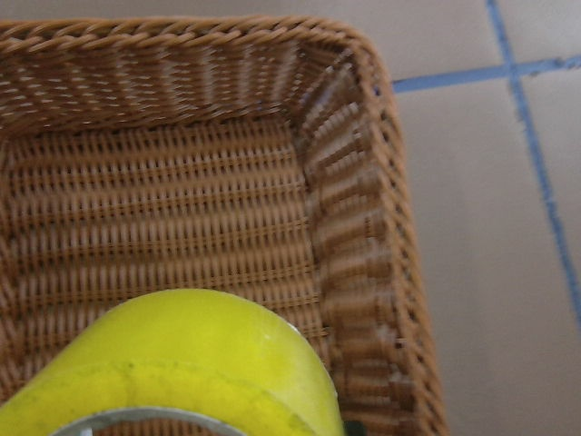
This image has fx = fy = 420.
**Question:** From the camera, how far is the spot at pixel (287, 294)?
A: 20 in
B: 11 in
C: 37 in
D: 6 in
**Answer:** B

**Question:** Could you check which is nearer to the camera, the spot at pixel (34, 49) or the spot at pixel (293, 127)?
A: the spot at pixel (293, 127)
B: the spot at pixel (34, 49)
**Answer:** B

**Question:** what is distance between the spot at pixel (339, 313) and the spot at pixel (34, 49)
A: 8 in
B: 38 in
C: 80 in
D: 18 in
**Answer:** A

